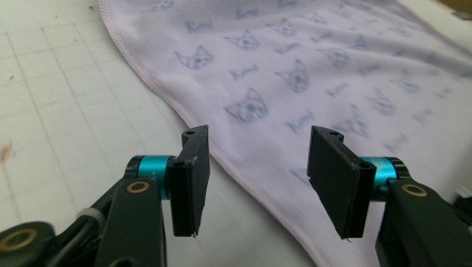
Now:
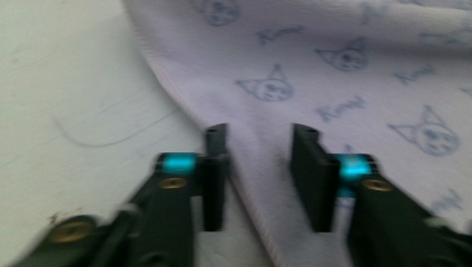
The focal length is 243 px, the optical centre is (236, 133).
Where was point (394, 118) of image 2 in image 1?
[275, 23]
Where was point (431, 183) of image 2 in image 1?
[281, 44]
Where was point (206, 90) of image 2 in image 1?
out of view
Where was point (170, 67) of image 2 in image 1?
out of view
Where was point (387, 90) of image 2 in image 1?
[276, 14]
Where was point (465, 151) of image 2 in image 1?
[302, 40]
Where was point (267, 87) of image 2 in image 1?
out of view
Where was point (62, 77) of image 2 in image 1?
out of view
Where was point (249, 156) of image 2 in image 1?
[197, 14]
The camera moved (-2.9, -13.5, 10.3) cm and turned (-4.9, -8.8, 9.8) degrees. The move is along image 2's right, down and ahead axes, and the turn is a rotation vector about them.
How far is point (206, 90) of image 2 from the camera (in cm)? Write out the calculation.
Match in image 1: out of view, so can't triangulate
Depth ≈ 12.0 cm
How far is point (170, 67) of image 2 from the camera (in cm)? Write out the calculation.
Match in image 1: out of view, so can't triangulate
Depth ≈ 12.8 cm
